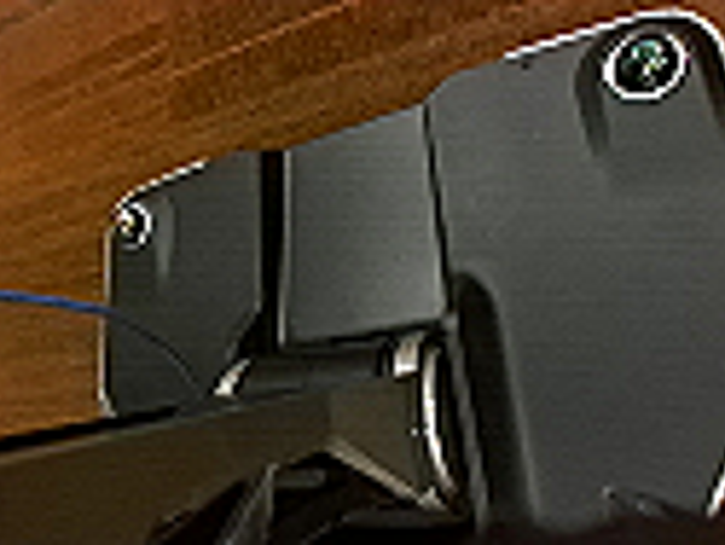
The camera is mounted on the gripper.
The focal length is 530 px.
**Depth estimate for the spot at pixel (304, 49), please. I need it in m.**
0.825

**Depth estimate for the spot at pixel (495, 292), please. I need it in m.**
0.422

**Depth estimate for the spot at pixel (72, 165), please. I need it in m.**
1.049

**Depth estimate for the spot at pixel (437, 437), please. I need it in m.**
0.340

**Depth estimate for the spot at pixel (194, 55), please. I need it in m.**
0.921

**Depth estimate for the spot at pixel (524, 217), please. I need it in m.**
0.428

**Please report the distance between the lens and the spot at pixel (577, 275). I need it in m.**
0.404

